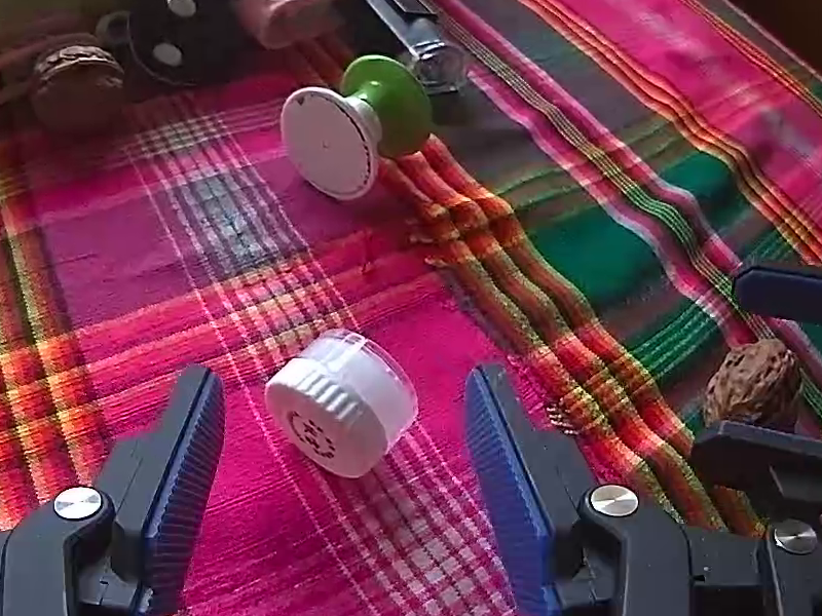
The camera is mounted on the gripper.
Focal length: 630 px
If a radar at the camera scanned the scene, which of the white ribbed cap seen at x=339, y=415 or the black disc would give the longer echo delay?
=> the black disc
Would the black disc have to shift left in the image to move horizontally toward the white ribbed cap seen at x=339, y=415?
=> no
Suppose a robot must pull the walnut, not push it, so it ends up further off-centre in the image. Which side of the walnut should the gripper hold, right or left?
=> right
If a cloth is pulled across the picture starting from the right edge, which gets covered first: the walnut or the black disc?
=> the walnut
